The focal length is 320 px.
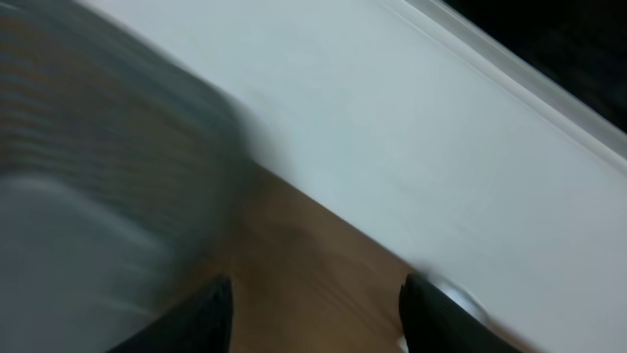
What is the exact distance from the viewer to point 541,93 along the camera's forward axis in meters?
0.381

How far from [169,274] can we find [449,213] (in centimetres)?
42.6

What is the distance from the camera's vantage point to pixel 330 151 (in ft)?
1.724

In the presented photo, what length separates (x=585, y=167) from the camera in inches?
15.57

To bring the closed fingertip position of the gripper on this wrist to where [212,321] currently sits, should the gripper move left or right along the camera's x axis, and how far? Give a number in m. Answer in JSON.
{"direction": "left", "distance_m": 0.025}

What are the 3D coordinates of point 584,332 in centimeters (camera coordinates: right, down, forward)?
(48.4, 28.1, 57.0)

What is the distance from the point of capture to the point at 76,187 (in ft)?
1.349

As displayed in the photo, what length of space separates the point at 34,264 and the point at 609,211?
2.325 feet

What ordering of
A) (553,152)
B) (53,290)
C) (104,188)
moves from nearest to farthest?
(53,290) → (553,152) → (104,188)

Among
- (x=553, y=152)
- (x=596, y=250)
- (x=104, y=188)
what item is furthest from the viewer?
(x=596, y=250)

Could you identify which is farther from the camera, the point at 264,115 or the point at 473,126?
the point at 264,115

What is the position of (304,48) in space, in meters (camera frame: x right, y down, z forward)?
(-0.017, -0.175, 0.433)

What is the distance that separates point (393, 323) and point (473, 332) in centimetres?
53.3

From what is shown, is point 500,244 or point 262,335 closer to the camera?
point 262,335

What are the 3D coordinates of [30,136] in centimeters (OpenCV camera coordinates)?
(-36.1, -5.1, 39.8)

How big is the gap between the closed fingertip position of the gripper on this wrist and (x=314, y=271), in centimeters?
45.1

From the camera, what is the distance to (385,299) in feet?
1.827

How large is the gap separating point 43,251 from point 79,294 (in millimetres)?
67

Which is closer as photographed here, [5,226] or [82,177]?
[5,226]

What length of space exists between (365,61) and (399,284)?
401 mm

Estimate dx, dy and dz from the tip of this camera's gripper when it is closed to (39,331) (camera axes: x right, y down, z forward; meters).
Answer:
(-0.280, 0.123, 0.225)

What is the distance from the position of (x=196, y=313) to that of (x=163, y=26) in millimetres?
546

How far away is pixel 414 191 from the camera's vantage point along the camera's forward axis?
0.513 meters

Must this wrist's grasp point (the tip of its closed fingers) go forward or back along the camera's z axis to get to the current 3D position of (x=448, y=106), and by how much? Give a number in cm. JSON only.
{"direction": "forward", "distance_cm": 31.5}

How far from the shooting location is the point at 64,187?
0.405 meters

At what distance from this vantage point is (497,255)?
532mm

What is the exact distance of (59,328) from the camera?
12.90 inches
